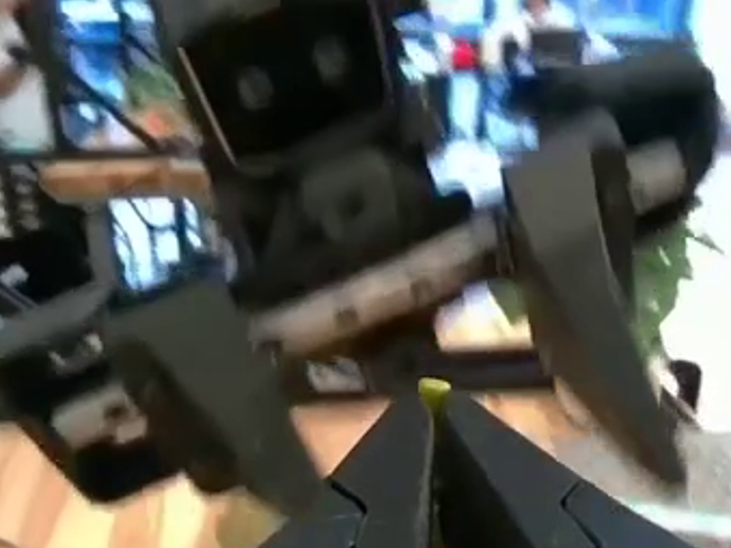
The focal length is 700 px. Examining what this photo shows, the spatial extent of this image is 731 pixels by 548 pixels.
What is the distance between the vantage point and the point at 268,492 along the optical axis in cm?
12.7

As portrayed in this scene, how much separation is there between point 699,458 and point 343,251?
31.1 cm

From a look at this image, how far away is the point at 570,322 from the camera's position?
0.136 metres

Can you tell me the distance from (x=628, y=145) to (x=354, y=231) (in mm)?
73

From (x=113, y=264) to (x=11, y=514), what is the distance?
124.1cm

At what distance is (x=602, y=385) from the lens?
127 mm

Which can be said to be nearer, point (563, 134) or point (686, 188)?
point (563, 134)

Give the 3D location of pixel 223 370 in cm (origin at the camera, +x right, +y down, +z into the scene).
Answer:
(-2.9, 1.9, 14.2)

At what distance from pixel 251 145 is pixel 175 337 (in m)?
0.053

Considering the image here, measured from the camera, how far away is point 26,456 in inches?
24.48

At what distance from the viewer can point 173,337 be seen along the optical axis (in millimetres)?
145

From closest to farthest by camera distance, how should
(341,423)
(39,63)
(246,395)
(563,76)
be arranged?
1. (246,395)
2. (563,76)
3. (341,423)
4. (39,63)

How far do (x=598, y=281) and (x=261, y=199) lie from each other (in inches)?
3.30

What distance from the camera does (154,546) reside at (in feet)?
1.690

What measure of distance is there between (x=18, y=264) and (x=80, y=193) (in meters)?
0.280

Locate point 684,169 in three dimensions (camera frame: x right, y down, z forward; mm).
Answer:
(82, -27, 180)

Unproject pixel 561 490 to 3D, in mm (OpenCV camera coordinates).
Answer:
(20, 22, 71)

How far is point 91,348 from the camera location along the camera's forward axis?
16.7 cm

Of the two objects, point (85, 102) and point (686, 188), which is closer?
point (686, 188)

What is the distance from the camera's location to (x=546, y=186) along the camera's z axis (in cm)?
15.0

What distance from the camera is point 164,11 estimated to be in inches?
6.24

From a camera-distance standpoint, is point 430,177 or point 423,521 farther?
point 430,177

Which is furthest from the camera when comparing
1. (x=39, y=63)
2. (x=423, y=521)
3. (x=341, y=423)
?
(x=39, y=63)
